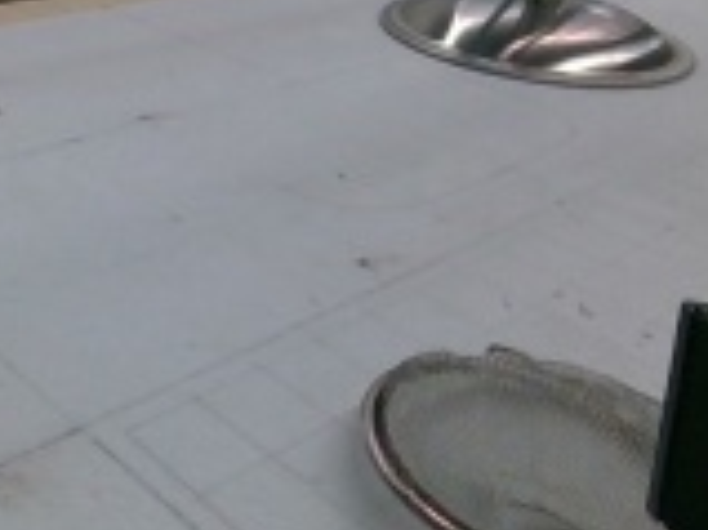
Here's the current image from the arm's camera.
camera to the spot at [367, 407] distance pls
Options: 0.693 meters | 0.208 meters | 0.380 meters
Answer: 0.208 meters
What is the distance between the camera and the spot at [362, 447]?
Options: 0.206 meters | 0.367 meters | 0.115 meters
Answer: 0.206 meters
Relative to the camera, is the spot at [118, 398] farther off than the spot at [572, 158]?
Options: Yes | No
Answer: No
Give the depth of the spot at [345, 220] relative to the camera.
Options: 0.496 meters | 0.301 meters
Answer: 0.301 meters
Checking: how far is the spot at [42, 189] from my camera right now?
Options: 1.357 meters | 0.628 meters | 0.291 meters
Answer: 0.291 meters
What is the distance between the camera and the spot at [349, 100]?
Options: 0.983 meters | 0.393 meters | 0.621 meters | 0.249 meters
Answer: 0.393 meters
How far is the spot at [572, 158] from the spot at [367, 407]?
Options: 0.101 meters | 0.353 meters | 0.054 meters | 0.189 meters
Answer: 0.189 meters
